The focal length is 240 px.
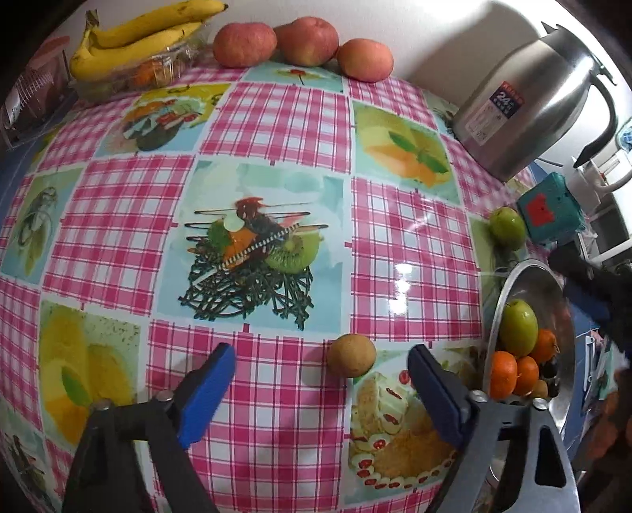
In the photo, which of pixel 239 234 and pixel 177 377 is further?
pixel 239 234

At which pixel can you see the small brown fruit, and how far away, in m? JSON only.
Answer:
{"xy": [350, 355], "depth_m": 0.121}

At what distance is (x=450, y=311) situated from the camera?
0.169 meters

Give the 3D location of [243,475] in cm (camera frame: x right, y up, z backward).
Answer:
(-4.7, -12.0, -10.6)

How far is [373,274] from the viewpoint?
0.530 feet

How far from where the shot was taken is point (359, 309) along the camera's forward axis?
0.153 metres

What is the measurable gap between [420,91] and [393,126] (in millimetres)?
166

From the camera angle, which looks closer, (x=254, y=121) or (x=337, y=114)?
(x=254, y=121)

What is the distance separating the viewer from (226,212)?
5.90 inches

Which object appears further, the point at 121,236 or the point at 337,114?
the point at 337,114

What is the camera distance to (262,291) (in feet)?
0.466

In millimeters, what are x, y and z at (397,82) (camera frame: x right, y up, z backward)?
(118, 298, -266)

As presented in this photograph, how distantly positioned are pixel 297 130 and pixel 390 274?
0.144m

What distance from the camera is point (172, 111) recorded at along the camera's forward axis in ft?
0.525

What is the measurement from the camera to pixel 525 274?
0.573ft

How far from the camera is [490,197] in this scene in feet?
0.749

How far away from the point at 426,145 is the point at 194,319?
27.2cm

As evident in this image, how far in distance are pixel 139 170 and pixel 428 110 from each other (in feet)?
1.162
